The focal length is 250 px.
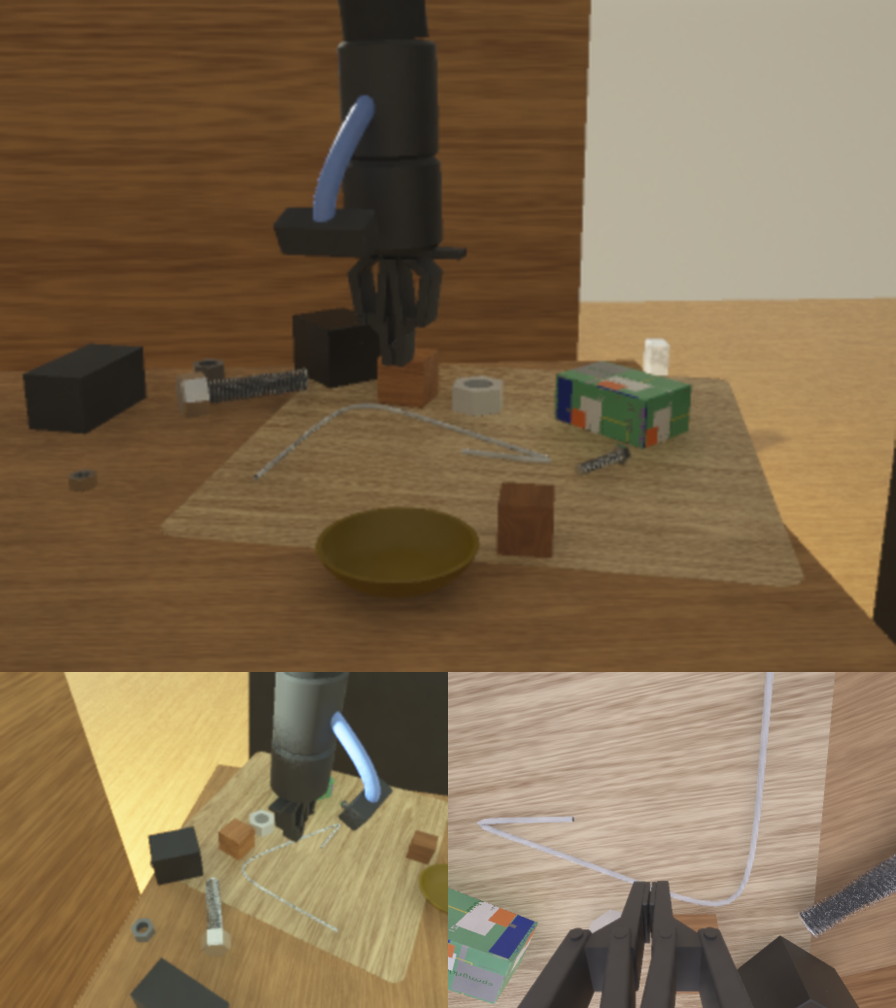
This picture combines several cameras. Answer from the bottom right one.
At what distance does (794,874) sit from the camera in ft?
0.594

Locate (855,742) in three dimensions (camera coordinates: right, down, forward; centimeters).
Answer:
(10.5, -5.6, 14.1)

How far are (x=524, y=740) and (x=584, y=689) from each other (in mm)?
47

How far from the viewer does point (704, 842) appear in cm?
17.1

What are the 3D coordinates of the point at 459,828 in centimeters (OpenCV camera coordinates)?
(-14.6, -0.8, 16.9)

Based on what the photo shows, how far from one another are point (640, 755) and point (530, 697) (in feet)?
0.219

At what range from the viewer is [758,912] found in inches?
7.78

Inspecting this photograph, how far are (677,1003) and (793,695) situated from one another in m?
0.277

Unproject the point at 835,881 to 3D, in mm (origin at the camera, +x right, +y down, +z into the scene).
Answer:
(120, 30, 184)

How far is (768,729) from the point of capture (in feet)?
0.443

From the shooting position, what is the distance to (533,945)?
219mm

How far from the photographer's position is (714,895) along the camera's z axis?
19.1 centimetres

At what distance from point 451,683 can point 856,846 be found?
26.4 centimetres

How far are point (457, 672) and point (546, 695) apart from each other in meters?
0.046

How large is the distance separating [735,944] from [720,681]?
0.195 m

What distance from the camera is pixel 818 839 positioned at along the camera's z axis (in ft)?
0.552

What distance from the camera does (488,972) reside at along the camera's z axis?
0.178 meters

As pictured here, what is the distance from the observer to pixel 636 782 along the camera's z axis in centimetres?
15.3
